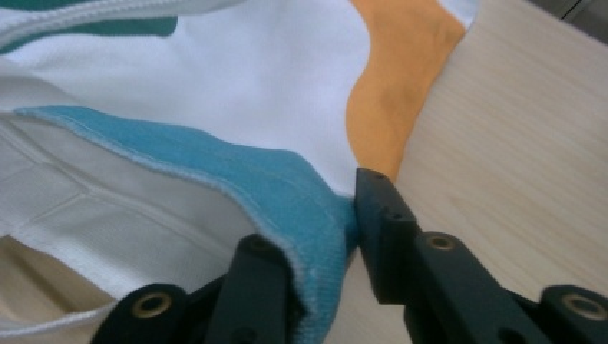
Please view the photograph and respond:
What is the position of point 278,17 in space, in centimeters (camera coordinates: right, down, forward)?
(-1.7, -10.6, 21.5)

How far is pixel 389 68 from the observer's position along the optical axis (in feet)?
0.713

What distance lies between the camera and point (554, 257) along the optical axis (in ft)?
0.597

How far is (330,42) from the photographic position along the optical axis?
215mm

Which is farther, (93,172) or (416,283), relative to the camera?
(93,172)

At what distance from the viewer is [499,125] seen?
0.234 meters

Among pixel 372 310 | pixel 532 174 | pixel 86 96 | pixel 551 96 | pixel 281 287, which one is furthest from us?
pixel 551 96

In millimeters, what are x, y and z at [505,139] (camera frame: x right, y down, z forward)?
(148, -23, 227)

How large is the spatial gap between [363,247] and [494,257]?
124 millimetres

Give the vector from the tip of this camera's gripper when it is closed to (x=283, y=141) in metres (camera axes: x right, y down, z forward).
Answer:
(-0.020, -0.024, 0.063)

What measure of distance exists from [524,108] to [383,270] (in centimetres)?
25.3

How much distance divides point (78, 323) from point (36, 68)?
0.434 feet

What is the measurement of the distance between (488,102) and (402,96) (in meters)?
0.089

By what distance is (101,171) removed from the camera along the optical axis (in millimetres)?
122

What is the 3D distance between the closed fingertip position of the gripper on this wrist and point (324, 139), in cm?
7.1

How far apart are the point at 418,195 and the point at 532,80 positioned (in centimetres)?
19.8

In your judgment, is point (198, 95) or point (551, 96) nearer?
point (198, 95)

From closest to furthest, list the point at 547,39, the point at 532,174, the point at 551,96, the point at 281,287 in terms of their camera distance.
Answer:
the point at 281,287
the point at 532,174
the point at 551,96
the point at 547,39

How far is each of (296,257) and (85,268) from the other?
72 millimetres

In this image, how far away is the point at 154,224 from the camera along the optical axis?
0.390ft

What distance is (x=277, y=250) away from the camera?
0.072 metres

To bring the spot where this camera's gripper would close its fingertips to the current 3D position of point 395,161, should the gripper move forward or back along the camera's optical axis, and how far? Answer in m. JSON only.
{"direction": "forward", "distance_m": 0.070}

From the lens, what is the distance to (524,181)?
209 mm

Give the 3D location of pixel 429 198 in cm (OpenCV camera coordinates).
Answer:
(7.3, 1.6, 18.1)

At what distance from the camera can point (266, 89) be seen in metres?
0.191

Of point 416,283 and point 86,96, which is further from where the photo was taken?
point 86,96

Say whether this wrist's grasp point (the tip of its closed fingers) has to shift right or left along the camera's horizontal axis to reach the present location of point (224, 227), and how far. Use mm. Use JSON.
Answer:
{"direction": "left", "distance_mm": 40}
